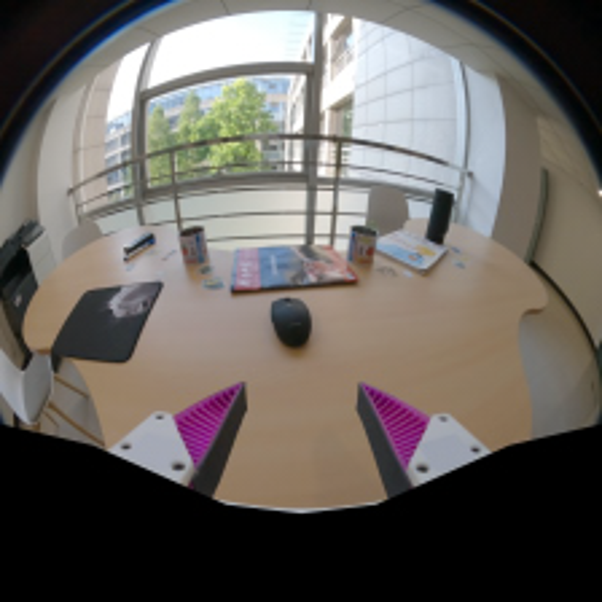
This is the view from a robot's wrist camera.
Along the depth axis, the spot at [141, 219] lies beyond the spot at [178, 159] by 23 centimetres.
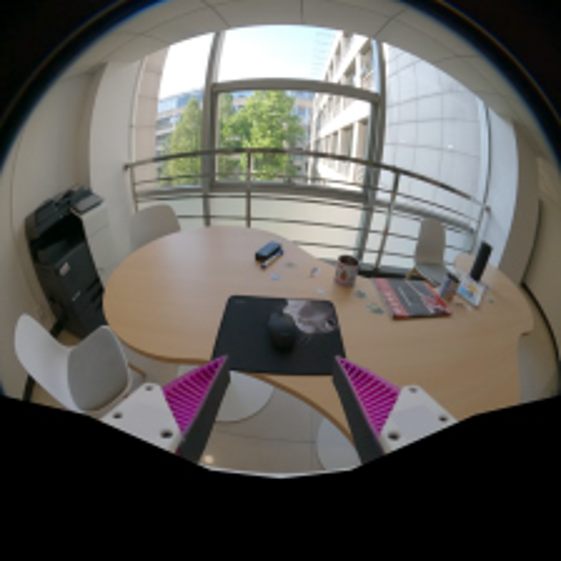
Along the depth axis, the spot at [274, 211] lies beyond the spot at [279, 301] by 132 centimetres.
